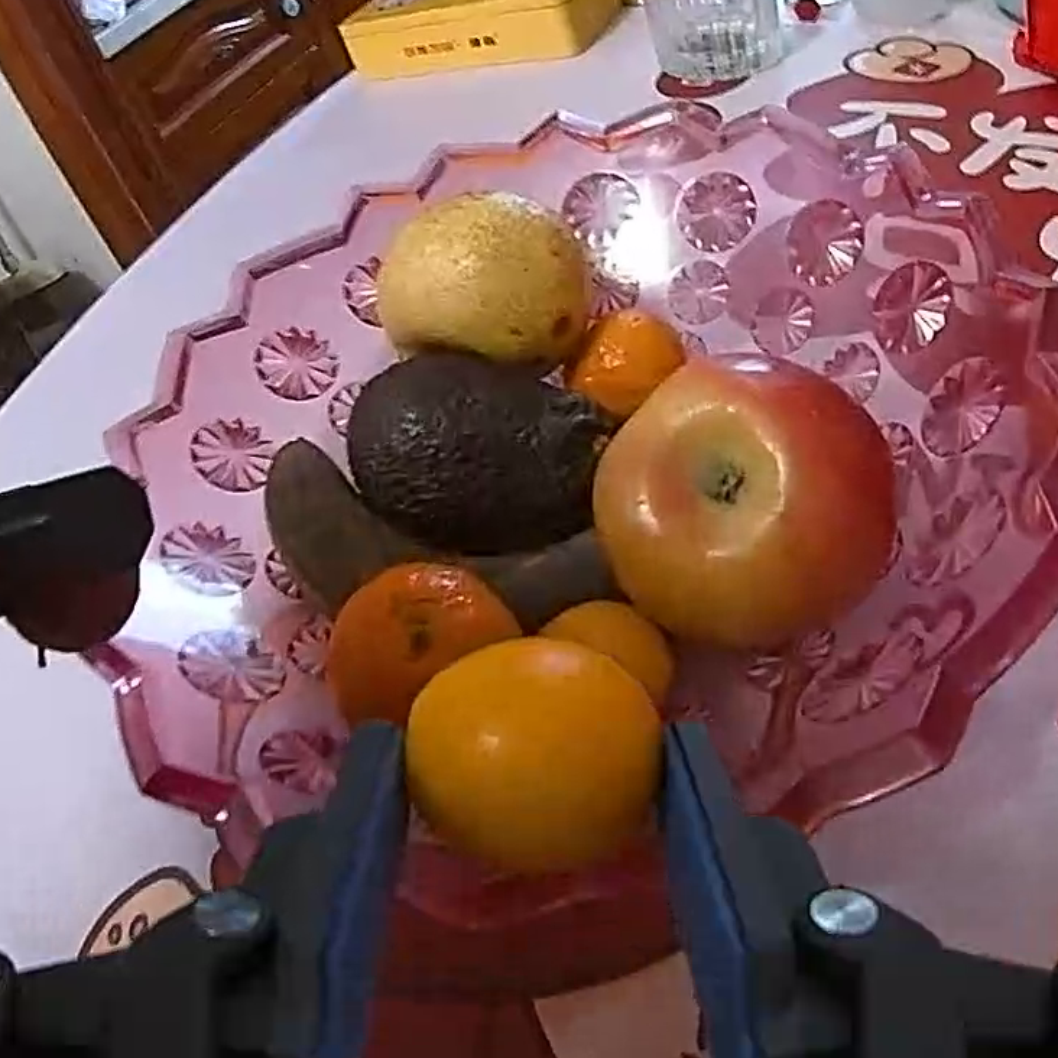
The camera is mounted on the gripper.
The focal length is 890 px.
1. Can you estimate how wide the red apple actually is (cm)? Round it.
7
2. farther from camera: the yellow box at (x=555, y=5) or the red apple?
yellow box
